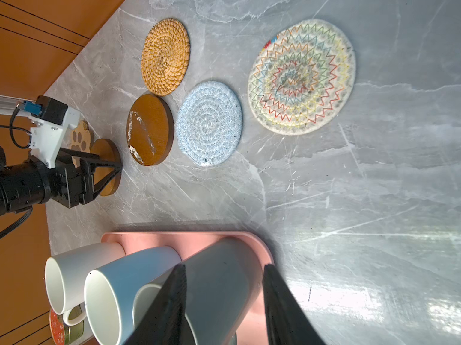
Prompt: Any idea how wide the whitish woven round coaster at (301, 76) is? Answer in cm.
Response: The whitish woven round coaster at (301, 76): about 10.3 centimeters.

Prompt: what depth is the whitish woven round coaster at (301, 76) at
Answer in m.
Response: The depth is 0.201 meters.

